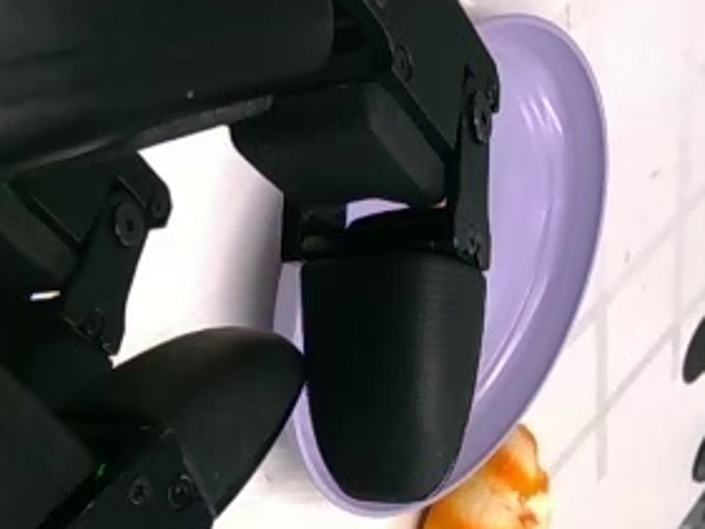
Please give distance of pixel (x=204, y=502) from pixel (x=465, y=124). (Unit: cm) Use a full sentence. The estimated distance from pixel (x=465, y=124) to pixel (x=204, y=502) is 6.9cm.
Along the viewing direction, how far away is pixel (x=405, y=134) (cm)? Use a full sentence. Seen from the camera, pixel (x=405, y=134) lies at a depth of 13.3cm.
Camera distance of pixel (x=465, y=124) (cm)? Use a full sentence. The image puts pixel (x=465, y=124) at a depth of 14.7cm.
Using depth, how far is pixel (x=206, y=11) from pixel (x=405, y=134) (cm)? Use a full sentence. The Euclidean distance from pixel (x=206, y=11) to pixel (x=405, y=134) measures 5.5cm.
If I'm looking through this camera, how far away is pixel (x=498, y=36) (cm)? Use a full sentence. Pixel (x=498, y=36) appears at a camera distance of 37.3cm.
